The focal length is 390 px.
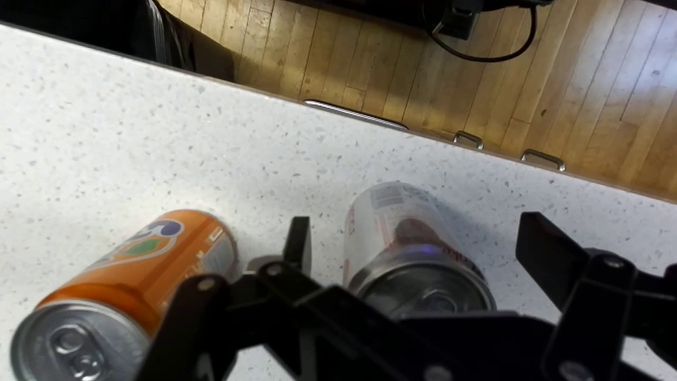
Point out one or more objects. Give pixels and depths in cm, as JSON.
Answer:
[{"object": "orange can", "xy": [153, 265], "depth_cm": 16.3}, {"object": "silvery can", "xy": [391, 223], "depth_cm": 16.1}]

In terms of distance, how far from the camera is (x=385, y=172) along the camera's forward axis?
23.0cm

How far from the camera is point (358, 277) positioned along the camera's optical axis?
137mm

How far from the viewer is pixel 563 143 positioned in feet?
3.389

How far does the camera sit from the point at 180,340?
0.088m

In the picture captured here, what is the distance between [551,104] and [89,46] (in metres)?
1.059

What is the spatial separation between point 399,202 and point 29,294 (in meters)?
0.244

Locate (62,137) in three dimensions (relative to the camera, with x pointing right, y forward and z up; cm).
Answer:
(-16.1, 22.5, 3.1)

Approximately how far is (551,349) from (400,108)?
38.87 inches

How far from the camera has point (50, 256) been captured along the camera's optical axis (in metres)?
0.243

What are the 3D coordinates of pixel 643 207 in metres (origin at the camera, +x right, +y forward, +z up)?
(0.181, 0.233, -0.010)

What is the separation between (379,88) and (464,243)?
0.829 metres

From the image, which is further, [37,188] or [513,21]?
[513,21]

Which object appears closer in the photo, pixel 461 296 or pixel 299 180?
pixel 461 296

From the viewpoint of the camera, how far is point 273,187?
0.232 metres

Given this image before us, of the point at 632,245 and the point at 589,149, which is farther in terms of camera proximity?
the point at 589,149

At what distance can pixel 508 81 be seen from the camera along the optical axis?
997 millimetres

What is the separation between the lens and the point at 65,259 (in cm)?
24.3
